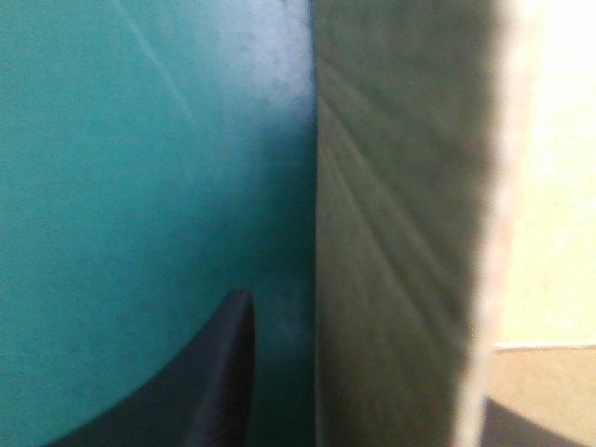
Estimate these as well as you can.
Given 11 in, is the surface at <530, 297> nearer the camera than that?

Yes.

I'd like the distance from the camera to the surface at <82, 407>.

17.7 cm.

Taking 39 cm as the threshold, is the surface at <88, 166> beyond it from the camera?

No.

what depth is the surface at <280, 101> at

15.3 cm.

